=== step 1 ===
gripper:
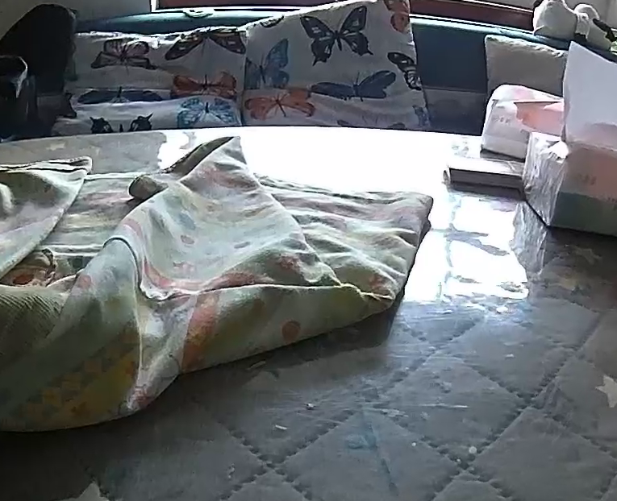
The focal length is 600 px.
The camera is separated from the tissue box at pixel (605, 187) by 41.0 centimetres.
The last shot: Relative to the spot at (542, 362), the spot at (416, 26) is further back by 165.6 centimetres.
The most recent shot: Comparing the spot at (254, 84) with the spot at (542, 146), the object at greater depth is the spot at (254, 84).
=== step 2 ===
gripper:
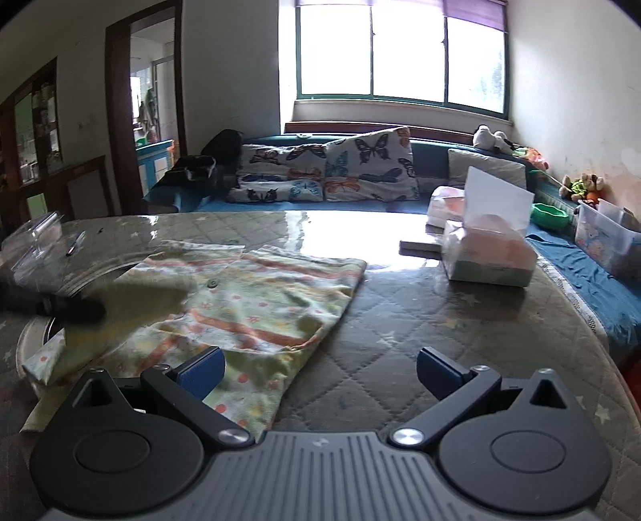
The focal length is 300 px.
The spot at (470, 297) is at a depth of 32.4 centimetres.
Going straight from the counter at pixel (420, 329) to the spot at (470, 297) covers 9.4 centimetres.
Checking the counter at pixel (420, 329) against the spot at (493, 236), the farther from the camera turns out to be the spot at (493, 236).
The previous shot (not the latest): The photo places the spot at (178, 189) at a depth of 36.5 centimetres.
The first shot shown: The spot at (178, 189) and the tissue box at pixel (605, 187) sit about 30.4 centimetres from each other.
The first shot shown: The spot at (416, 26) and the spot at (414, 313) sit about 184.1 centimetres from each other.
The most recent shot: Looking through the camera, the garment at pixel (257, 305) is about 31.5 centimetres away.
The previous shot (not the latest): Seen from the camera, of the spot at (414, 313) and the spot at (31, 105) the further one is the spot at (31, 105).
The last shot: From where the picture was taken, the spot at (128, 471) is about 3.9 centimetres away.
